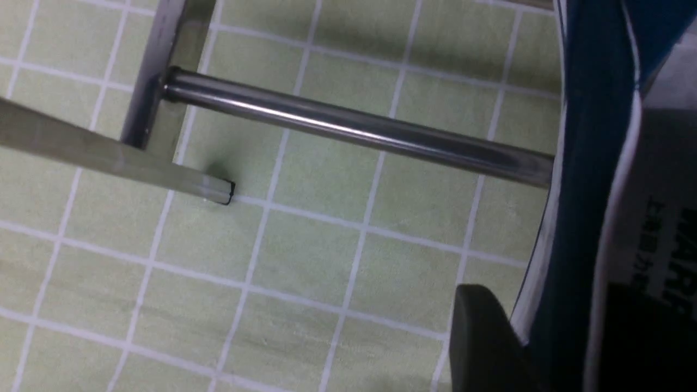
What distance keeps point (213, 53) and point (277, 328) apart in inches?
5.42

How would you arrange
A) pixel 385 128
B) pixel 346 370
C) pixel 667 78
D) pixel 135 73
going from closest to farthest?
pixel 667 78 → pixel 385 128 → pixel 346 370 → pixel 135 73

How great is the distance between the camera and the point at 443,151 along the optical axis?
0.16 metres

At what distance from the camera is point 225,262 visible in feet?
0.77

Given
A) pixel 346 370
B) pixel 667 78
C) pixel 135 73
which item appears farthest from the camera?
pixel 135 73

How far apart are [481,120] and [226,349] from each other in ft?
0.52

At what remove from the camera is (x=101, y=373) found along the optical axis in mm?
231

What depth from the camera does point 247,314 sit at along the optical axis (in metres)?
0.23

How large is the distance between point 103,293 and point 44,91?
0.351ft

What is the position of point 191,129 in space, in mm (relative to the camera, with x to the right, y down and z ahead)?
(-78, -35, 241)

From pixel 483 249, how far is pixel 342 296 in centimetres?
6.8

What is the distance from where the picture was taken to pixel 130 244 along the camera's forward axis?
0.779 feet

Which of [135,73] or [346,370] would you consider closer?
[346,370]

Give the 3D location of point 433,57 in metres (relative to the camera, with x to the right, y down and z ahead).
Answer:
(0.039, -0.070, 0.237)

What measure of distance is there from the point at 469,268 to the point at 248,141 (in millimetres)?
121

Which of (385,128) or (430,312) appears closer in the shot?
(385,128)

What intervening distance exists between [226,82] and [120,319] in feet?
0.45

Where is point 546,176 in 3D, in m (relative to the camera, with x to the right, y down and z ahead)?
(0.062, -0.008, 0.158)

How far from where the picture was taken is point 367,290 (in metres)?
0.23

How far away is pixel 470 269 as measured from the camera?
224mm

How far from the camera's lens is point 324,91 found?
0.784 ft

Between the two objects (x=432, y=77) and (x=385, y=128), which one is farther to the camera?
(x=432, y=77)

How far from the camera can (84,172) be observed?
24.3 centimetres
